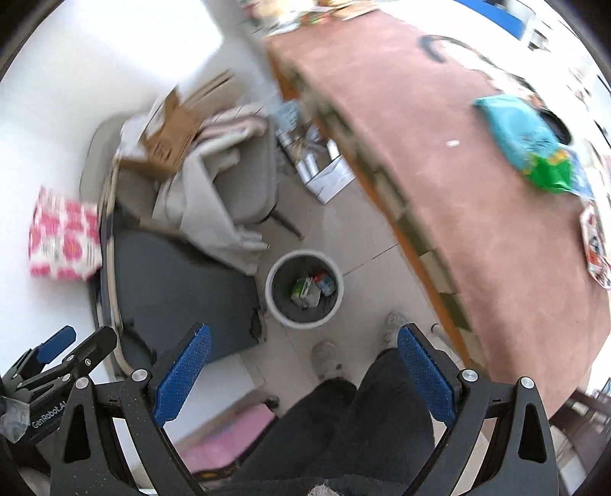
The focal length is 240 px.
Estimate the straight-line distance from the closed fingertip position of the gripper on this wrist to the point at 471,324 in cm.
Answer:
22.8

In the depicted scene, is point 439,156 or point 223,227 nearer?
point 439,156

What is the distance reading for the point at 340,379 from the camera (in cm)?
79.9

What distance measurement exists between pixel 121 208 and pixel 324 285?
73.6cm

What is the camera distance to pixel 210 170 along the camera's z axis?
24.53 inches

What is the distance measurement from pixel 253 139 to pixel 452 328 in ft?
2.41

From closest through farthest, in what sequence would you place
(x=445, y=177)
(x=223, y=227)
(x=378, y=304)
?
(x=445, y=177), (x=223, y=227), (x=378, y=304)

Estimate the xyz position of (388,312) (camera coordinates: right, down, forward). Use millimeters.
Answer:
(356, 225, 904)

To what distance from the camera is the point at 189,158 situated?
0.53 metres

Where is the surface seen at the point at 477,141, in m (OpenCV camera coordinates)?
(0.241, -0.160, 0.226)

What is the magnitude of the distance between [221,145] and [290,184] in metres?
0.57

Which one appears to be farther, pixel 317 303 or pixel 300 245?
pixel 300 245

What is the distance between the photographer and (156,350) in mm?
463

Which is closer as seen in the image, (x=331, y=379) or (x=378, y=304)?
(x=331, y=379)

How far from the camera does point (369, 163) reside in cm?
34.1

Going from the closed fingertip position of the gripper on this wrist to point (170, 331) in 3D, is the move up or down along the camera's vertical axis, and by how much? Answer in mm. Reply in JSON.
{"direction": "down", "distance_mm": 157}

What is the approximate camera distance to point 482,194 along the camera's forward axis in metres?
0.22

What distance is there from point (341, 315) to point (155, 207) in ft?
2.65

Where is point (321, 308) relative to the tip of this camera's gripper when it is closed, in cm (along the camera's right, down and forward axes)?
(7.2, 15.0, 72.8)

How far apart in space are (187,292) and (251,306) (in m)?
0.38

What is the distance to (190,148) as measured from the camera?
561 mm

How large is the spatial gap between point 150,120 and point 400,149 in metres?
0.55

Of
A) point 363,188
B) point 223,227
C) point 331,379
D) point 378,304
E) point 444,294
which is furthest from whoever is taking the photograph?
point 378,304

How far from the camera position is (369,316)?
92.2 centimetres

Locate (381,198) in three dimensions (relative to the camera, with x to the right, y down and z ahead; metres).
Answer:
(0.146, -0.110, 0.407)

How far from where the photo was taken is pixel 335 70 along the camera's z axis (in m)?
0.30

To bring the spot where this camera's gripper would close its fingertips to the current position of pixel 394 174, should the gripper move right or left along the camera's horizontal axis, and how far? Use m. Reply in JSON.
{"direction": "right", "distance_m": 0.110}
